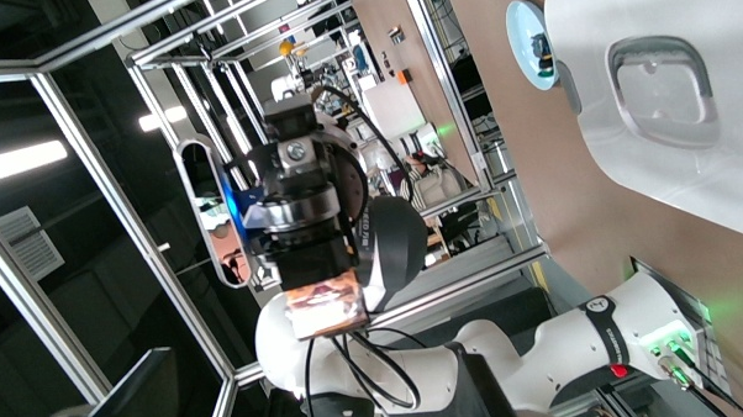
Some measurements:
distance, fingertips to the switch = 5.2 cm.
